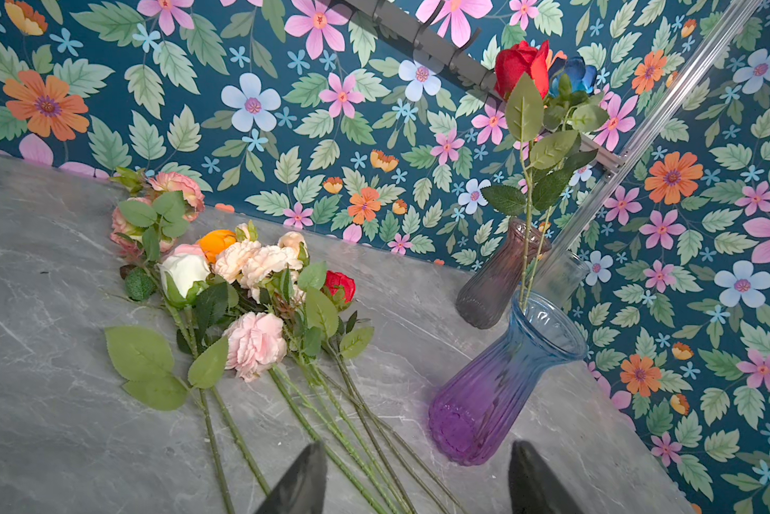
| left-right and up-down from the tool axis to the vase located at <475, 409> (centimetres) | 7.1 to the right and 26.7 down |
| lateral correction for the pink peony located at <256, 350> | left |
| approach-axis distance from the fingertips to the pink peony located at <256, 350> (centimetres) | 25.6 |
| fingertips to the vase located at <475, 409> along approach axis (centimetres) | 25.6 |
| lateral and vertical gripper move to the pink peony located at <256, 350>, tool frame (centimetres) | 18.1 to the left and 17.6 down |
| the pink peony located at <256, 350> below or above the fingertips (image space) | above |
